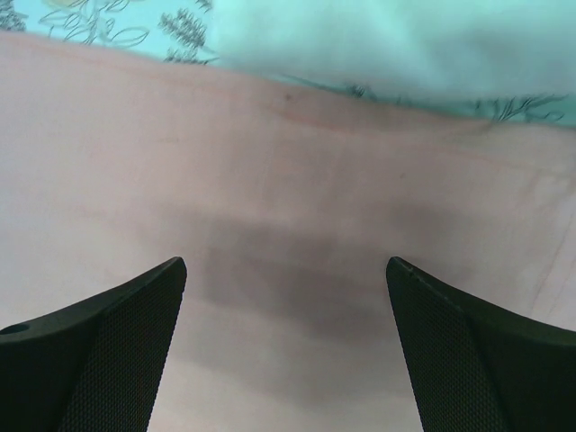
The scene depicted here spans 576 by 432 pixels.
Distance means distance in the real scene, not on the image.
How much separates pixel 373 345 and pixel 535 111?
0.117 metres

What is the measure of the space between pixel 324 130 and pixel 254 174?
0.123ft

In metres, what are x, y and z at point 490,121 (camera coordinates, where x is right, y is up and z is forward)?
(0.080, 0.039, 0.138)

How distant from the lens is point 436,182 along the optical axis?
14.6cm

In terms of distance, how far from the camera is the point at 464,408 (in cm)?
8.3

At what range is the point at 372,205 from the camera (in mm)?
153

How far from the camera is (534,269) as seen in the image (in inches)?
5.56

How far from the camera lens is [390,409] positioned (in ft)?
0.536

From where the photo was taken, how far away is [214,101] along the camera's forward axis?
0.164 metres

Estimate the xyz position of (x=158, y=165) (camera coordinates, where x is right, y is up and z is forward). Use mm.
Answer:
(-64, 27, 175)

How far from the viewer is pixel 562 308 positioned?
141 mm

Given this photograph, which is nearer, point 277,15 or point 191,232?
point 277,15

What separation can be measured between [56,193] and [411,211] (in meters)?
0.185

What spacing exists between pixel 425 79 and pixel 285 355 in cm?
13.8

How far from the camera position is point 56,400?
0.068 meters

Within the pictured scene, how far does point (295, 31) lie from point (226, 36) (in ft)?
0.109

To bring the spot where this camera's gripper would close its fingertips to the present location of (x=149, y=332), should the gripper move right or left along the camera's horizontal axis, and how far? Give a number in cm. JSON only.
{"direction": "left", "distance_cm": 4.2}

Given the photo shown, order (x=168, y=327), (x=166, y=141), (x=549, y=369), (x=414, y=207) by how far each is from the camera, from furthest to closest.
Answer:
(x=166, y=141) → (x=414, y=207) → (x=168, y=327) → (x=549, y=369)

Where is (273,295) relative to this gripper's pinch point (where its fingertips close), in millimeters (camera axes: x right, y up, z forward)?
(-6, -17, 20)

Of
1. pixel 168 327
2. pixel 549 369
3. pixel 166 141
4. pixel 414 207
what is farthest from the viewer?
pixel 166 141

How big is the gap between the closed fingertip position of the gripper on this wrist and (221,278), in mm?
42

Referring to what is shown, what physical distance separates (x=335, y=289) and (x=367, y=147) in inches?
2.55

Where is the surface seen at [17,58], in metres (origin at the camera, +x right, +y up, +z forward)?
(-0.144, 0.086, 0.186)

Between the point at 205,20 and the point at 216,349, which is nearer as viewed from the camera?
the point at 205,20

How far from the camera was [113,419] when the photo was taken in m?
0.089

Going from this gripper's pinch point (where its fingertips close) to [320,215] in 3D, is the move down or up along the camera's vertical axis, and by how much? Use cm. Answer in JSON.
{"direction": "up", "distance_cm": 2.1}

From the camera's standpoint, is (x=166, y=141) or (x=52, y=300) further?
(x=52, y=300)
